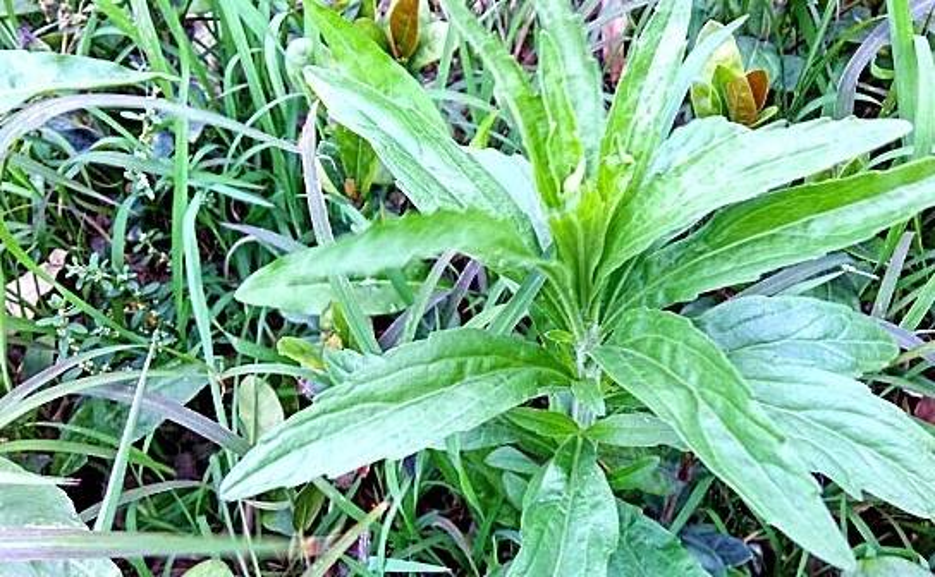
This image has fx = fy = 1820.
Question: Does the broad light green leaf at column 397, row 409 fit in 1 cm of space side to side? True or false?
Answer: False

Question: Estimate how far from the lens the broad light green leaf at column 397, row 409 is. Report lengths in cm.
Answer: Approximately 44.5 cm

